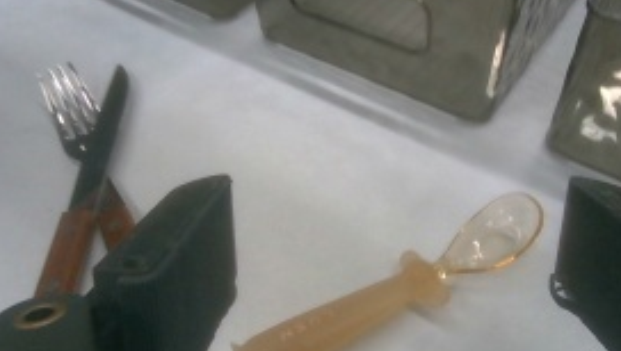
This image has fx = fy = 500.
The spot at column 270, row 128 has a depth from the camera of 10.2 in.
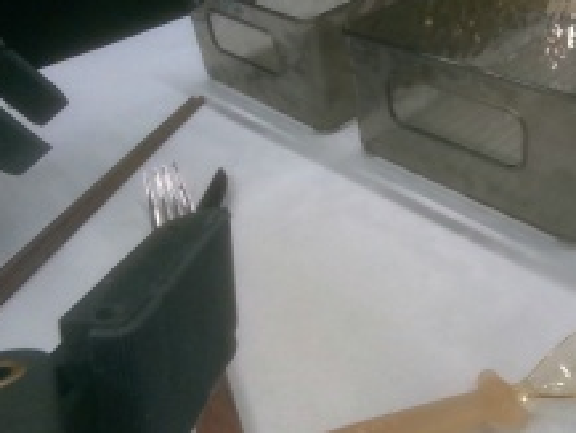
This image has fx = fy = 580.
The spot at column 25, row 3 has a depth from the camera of 33.9 in.
